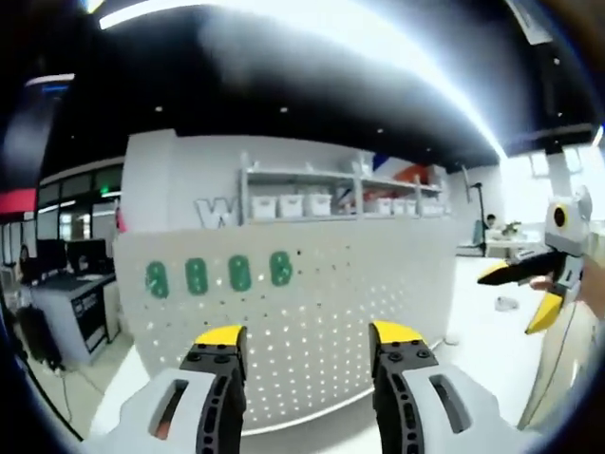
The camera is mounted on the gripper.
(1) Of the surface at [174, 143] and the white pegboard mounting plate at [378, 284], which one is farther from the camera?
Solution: surface at [174, 143]
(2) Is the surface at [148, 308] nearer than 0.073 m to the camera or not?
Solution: nope
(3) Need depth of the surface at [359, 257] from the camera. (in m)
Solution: 0.30
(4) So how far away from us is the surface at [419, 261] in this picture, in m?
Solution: 0.37
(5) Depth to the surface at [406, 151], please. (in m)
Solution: 3.48
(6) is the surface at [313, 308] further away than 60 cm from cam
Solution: nope
